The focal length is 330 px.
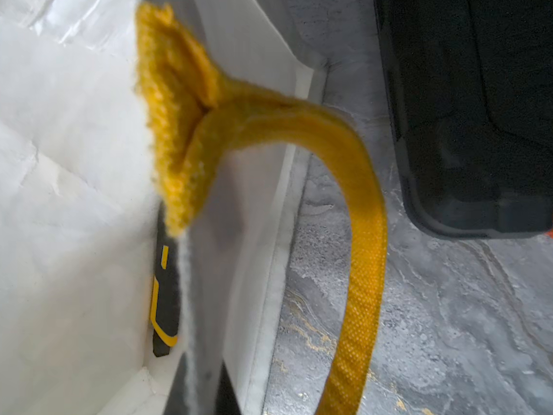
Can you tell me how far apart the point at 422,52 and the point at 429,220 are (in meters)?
0.084

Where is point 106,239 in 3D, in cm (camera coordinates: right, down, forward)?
(-15.0, 2.6, 26.2)

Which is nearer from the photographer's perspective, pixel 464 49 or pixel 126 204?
pixel 464 49

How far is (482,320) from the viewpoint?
0.245 metres

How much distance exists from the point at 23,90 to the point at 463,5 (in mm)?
233

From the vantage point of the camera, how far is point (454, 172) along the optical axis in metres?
0.182

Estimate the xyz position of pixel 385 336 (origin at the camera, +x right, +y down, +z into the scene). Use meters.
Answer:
(0.073, 0.085, 0.261)

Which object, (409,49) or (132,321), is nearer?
(409,49)

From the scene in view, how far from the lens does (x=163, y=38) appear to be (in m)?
0.058

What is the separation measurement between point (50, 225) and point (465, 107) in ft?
0.892

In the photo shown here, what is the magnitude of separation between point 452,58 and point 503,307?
5.90 inches

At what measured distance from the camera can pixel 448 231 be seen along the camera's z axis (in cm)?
19.6

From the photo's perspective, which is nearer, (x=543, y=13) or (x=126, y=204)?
(x=543, y=13)

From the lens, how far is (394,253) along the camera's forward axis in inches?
10.26

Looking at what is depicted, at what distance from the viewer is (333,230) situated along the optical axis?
0.274 m

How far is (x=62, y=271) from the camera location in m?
0.240

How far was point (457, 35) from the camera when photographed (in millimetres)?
182
